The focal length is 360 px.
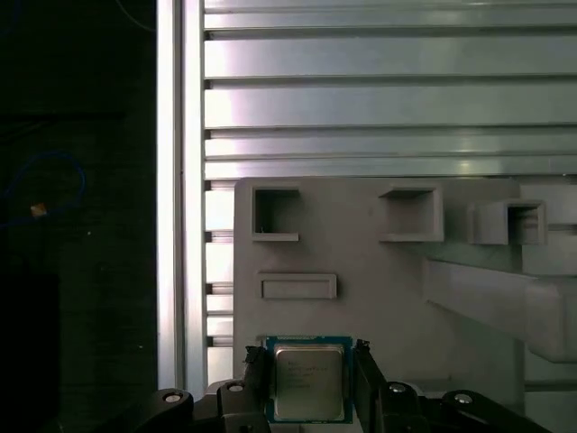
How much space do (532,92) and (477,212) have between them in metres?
0.112

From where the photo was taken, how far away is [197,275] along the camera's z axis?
275 mm

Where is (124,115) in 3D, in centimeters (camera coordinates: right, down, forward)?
(-52.6, -34.8, 115.3)

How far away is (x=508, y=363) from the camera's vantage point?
0.265m

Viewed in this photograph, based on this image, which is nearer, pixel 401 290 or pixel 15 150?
pixel 401 290

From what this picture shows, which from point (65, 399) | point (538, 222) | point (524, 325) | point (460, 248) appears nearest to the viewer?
point (524, 325)

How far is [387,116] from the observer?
27.8cm

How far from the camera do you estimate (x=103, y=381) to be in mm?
1117

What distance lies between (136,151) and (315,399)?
115.7 cm

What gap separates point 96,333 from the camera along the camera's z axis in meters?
1.122

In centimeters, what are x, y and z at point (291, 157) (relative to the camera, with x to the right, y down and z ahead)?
(0.4, -5.1, 27.9)

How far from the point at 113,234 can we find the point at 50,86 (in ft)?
1.759

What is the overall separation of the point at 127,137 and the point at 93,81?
22.2cm

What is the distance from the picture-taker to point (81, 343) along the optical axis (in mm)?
1120

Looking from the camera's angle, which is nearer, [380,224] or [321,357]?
[321,357]

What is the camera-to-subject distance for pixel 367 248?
0.267 meters

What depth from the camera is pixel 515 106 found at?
279mm
